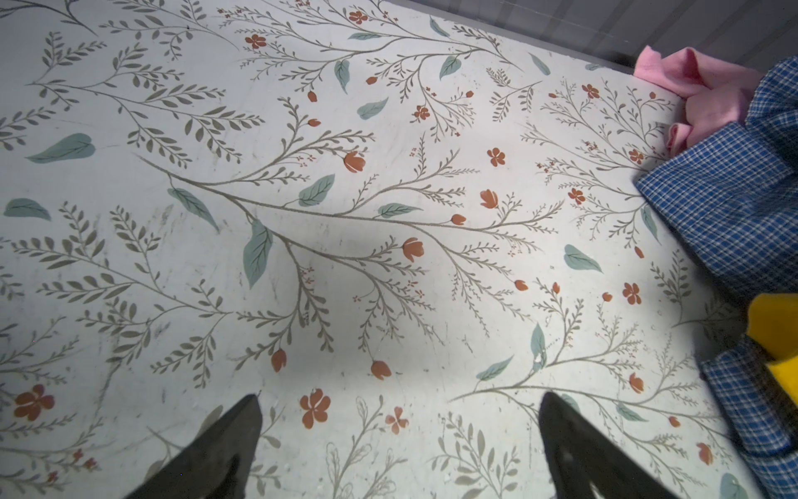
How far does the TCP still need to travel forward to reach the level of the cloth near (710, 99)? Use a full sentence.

The fingertips would come level with the cloth near (710, 99) after a forward move of 9.2 inches.

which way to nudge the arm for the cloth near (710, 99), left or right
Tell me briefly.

Measured against the claw, the cloth near (710, 99) lies right.

